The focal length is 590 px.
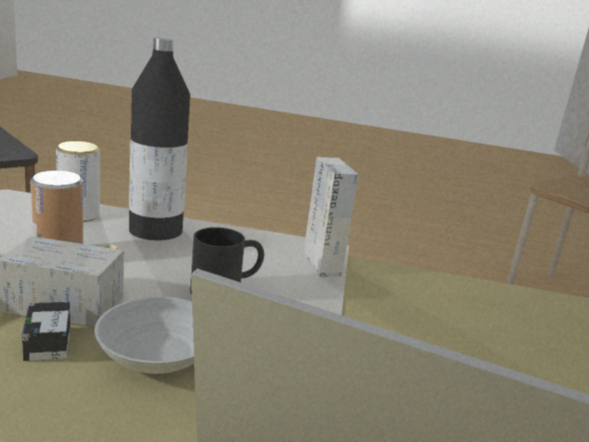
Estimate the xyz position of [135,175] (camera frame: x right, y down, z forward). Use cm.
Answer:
(-24.8, -7.1, 93.1)

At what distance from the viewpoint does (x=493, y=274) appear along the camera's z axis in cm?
249.0

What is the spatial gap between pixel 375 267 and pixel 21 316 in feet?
1.727

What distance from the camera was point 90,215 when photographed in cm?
99.6

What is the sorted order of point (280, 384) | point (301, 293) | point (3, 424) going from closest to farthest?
point (280, 384)
point (3, 424)
point (301, 293)

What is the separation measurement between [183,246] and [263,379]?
0.531 meters

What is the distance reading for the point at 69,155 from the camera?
3.105 ft

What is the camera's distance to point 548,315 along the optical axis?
34.63 inches

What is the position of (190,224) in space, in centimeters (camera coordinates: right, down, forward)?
(-18.2, 0.6, 104.3)

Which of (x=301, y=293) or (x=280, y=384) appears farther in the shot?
(x=301, y=293)

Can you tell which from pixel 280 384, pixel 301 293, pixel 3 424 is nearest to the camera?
pixel 280 384

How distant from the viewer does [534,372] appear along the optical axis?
72.9cm

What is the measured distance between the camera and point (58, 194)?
799 mm

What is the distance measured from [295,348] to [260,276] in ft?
1.523

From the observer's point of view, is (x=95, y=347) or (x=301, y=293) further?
(x=301, y=293)

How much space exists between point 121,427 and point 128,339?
0.457 ft

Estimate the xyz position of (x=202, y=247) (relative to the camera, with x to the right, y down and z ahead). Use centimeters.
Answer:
(-12.0, 3.4, 77.0)

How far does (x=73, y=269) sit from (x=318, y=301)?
1.078 feet

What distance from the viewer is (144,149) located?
0.908 m

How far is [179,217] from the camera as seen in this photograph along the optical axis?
973 millimetres

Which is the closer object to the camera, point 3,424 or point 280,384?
point 280,384

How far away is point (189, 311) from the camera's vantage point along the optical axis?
2.356ft

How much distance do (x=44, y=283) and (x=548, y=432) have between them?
56.4cm
